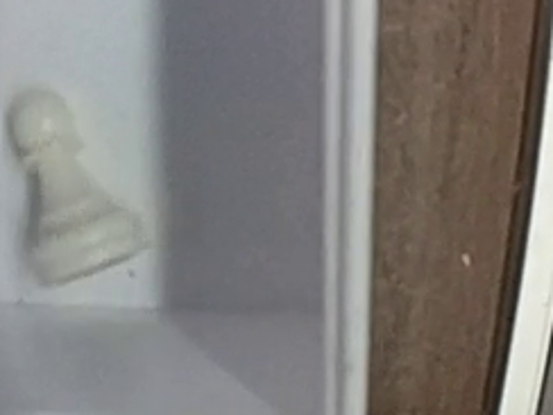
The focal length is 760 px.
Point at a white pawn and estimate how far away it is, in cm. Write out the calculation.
Pixel: (80, 232)
Endpoints: (14, 98), (99, 269)
Apparent span = sqrt((99 - 14)**2 + (269 - 98)**2) = 191 px
Real span ~ 3.8 cm
Depth = focal length * real span / apparent span = 760 * 3.8 / 191 = 15.1 cm
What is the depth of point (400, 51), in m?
0.155
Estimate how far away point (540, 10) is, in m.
0.160
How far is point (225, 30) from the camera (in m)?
0.142
